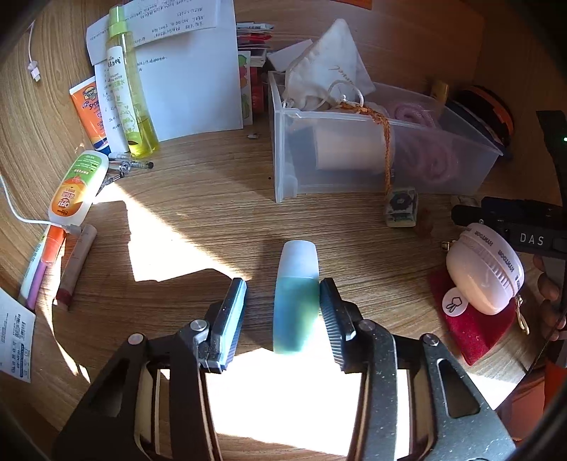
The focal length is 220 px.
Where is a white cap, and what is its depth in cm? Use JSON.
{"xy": [298, 260], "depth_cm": 11.3}
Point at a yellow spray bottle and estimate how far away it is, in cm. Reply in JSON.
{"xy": [131, 92], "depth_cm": 16.6}
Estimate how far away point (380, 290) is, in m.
0.128
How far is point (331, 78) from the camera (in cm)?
14.7
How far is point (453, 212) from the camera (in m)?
0.155
